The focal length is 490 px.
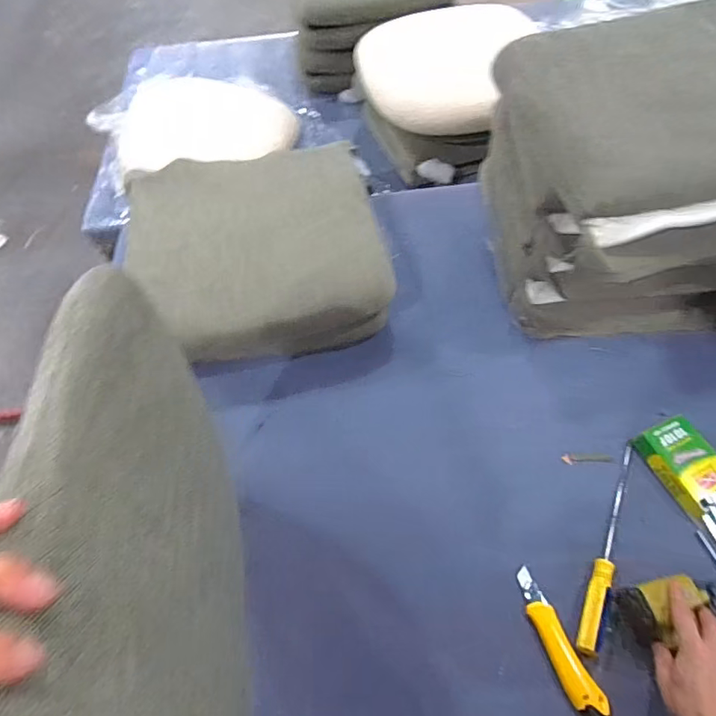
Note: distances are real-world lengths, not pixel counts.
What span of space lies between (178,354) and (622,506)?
2.062ft

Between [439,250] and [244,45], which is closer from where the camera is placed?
[439,250]

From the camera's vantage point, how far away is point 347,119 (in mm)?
1470

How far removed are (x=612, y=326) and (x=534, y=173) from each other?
312 millimetres

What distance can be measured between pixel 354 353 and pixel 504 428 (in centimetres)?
27.5

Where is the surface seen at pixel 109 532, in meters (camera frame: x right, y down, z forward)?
(-0.147, 0.103, 0.292)

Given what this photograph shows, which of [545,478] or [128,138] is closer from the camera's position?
[545,478]

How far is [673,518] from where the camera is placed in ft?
2.20

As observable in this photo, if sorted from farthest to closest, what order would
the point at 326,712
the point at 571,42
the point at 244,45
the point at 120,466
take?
the point at 244,45
the point at 571,42
the point at 326,712
the point at 120,466

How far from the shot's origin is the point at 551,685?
23.17 inches

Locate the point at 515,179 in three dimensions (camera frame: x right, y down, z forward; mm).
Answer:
(272, -308, 851)

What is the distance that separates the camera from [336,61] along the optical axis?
4.617 feet

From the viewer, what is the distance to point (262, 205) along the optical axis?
89.0 centimetres

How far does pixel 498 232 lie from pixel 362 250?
0.31 m

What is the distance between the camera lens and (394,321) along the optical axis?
0.87m

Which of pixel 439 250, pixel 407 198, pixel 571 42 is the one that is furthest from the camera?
pixel 407 198

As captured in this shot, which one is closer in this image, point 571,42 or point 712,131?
point 712,131

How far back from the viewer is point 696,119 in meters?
0.70

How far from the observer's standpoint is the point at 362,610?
65.0cm

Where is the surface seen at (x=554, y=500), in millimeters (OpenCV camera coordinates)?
(281, 204, 707)

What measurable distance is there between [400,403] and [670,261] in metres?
0.47

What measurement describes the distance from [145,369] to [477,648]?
519 mm

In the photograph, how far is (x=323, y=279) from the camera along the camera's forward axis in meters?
0.78
